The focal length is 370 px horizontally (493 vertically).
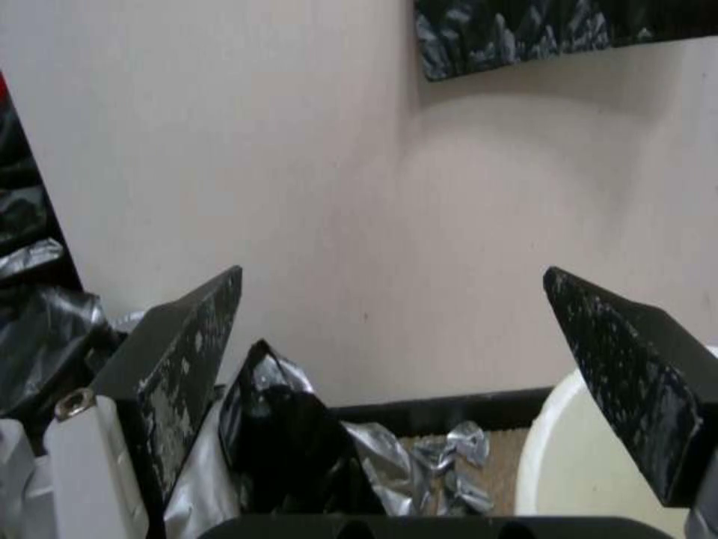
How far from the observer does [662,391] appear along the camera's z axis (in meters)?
0.079

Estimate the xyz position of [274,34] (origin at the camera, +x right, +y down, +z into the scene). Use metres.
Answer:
(-0.087, -0.178, 0.369)

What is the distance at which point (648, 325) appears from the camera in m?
0.088

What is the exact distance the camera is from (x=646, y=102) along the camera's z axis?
1.275 ft

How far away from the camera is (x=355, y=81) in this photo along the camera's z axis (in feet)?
1.261

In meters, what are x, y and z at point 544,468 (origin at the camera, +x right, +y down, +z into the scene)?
(0.112, 0.090, 0.219)

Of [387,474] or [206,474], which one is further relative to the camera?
[387,474]

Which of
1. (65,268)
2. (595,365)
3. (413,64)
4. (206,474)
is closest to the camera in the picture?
(595,365)

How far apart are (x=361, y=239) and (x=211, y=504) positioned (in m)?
0.261

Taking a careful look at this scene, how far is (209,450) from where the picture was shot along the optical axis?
1.067ft

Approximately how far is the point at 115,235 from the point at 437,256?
401mm

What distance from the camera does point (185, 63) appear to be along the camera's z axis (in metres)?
0.380

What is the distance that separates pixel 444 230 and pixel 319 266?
0.518 feet

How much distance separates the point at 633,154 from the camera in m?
0.407

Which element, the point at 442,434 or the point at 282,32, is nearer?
the point at 282,32

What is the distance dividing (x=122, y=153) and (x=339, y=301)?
11.26 inches

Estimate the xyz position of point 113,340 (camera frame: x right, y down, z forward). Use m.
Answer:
(-0.241, 0.053, 0.355)

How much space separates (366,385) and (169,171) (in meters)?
0.331

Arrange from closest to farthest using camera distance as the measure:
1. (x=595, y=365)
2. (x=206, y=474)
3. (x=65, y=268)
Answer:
(x=595, y=365) → (x=206, y=474) → (x=65, y=268)

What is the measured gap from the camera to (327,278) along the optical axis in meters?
0.469

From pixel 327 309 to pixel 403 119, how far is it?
206mm

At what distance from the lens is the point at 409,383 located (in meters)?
0.529
